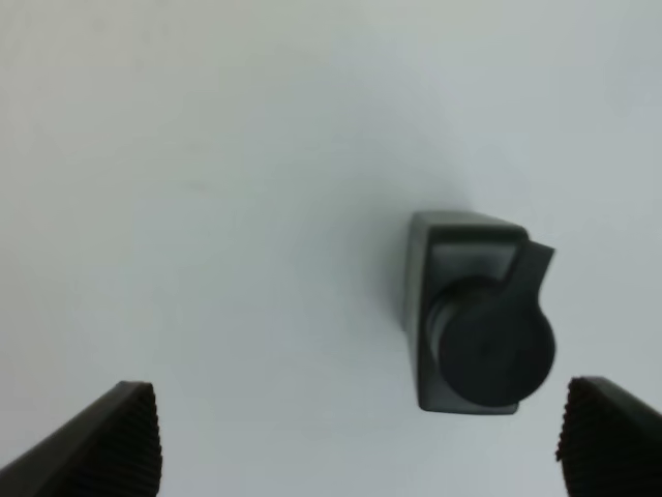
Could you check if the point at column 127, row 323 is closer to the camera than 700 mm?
yes
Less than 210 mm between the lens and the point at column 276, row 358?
no
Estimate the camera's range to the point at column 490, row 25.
277 mm
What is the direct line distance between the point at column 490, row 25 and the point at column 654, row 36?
68 mm
